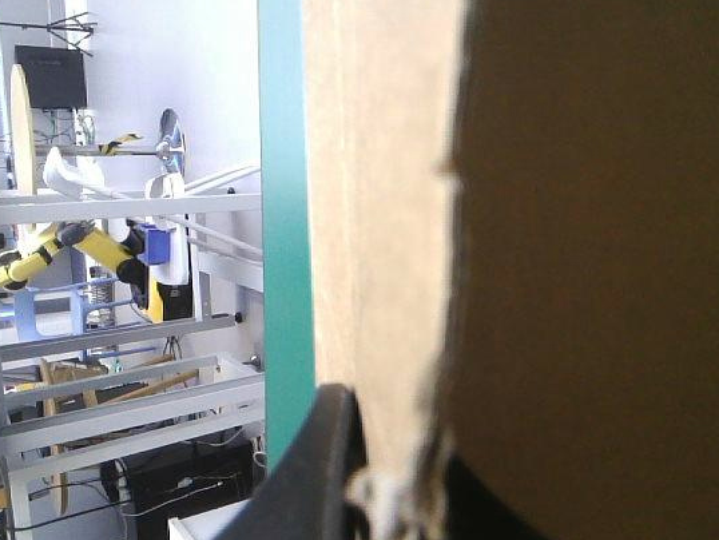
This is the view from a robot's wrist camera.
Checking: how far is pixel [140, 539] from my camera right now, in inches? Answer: About 106.5 in.
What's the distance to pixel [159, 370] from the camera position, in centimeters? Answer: About 347.5 cm.
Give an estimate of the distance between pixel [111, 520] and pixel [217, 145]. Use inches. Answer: About 70.9 in.
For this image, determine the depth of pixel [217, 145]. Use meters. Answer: About 3.360 m.
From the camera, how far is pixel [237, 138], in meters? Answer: About 3.144 m.
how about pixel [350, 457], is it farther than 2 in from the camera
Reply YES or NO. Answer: YES.
